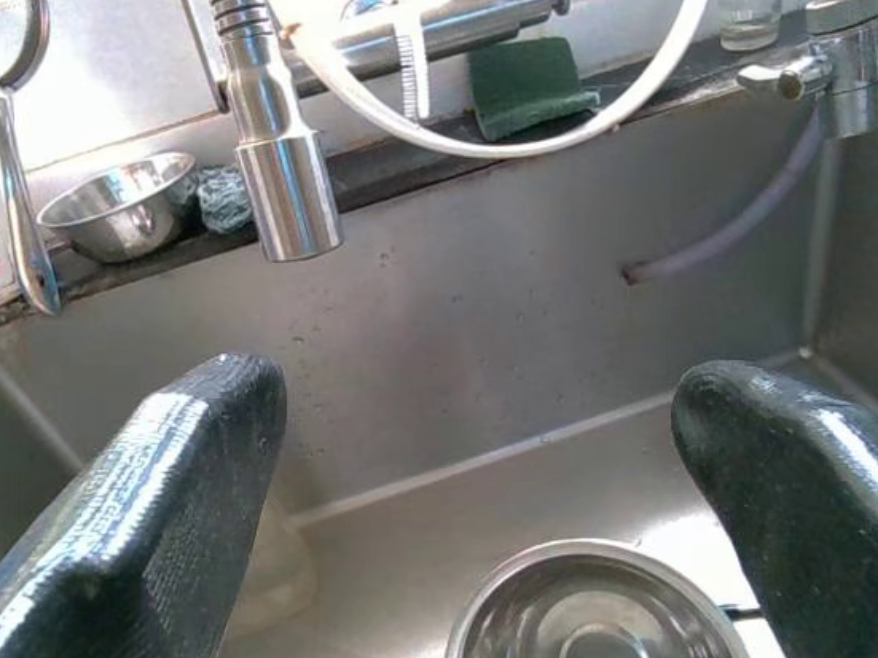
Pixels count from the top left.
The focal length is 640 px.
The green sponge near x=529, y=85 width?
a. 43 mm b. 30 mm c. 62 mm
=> c.
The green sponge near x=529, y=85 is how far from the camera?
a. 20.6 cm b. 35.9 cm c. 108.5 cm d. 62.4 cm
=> b.
